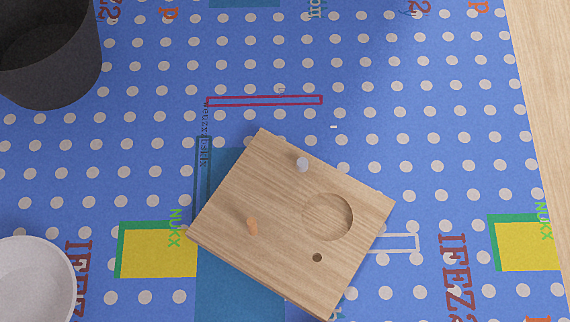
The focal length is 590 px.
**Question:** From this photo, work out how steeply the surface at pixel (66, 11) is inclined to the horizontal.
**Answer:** 79 deg.

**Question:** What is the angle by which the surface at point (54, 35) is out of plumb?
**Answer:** 90 deg.

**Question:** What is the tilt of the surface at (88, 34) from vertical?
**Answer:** 10 deg.

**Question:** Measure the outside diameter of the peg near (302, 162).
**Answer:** 1.0 centimetres.

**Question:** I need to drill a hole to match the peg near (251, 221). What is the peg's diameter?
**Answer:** 0.8 centimetres.

